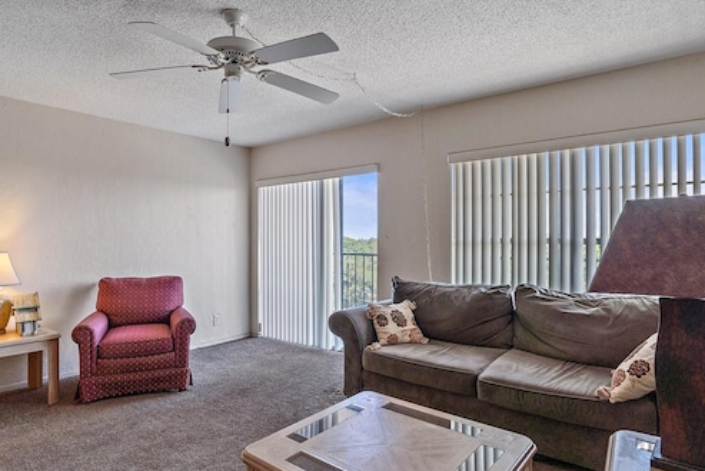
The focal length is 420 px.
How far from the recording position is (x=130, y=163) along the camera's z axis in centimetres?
421

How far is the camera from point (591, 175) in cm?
324

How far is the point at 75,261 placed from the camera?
12.4 ft

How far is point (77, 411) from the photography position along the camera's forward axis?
293cm

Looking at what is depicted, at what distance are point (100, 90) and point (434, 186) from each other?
2.99 metres

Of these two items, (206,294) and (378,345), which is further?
(206,294)

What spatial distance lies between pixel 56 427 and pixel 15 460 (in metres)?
0.42

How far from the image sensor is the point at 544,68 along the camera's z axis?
120 inches

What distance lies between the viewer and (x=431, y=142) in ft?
13.2

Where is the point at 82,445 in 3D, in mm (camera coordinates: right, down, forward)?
(-1669, 1296, 2456)

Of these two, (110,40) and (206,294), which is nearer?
(110,40)

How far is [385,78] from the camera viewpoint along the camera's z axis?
3.17 m

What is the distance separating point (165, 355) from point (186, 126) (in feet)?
7.97

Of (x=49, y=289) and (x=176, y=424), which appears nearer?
(x=176, y=424)

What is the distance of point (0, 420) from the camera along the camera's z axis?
276cm

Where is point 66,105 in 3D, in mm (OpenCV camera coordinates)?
(-2587, -1175, 3588)

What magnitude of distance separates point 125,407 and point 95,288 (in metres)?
1.44

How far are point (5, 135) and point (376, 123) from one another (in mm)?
3380

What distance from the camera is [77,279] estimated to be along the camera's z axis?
380cm

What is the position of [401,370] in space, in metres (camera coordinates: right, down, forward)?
(0.33, 0.93, 2.91)

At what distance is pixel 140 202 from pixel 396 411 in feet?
11.6

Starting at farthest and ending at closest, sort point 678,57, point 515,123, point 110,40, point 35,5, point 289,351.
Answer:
point 289,351, point 515,123, point 678,57, point 110,40, point 35,5

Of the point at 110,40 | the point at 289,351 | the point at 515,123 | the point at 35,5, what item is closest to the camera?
the point at 35,5
